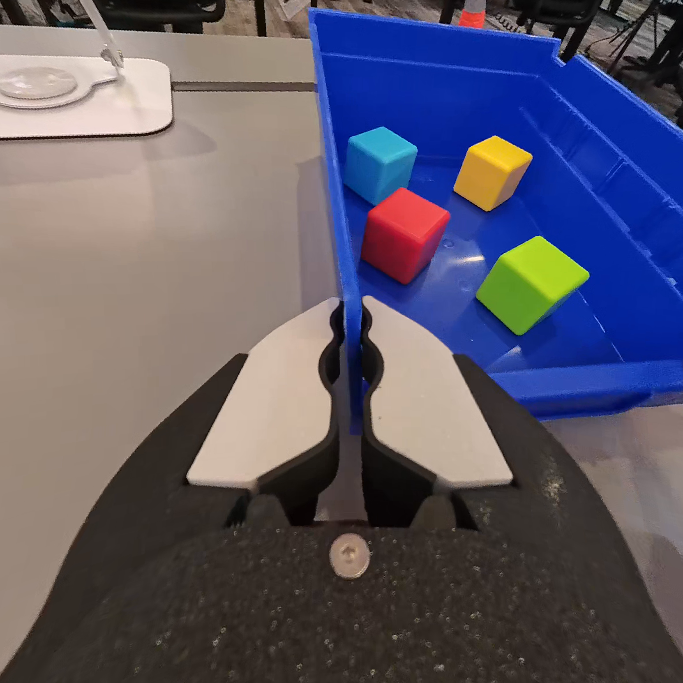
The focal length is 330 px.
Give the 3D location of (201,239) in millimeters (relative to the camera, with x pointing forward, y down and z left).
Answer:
(242, -75, 101)

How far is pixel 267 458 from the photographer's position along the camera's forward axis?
2.71 inches

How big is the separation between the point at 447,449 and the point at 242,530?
41 millimetres

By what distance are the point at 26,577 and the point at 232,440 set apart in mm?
138

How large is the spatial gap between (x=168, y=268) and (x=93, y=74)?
293mm

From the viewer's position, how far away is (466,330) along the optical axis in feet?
0.708

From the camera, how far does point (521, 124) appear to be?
291 mm

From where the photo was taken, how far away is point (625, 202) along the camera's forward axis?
209 mm

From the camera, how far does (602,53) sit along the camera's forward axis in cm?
284.5

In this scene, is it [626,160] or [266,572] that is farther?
[626,160]

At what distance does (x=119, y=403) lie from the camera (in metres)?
0.176

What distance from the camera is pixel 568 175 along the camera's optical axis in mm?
249

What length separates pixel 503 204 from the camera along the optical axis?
11.59 inches

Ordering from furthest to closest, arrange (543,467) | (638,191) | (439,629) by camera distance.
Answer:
(638,191)
(543,467)
(439,629)

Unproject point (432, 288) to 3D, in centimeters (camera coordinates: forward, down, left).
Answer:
(23.2, -3.9, -6.5)

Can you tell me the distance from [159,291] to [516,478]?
0.221m

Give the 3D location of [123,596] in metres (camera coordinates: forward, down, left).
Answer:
(0.048, 0.034, 0.029)

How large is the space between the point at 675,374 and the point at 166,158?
380mm

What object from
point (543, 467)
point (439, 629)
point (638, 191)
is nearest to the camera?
point (439, 629)

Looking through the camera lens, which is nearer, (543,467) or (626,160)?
(543,467)

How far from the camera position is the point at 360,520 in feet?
0.515

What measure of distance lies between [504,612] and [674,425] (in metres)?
0.235
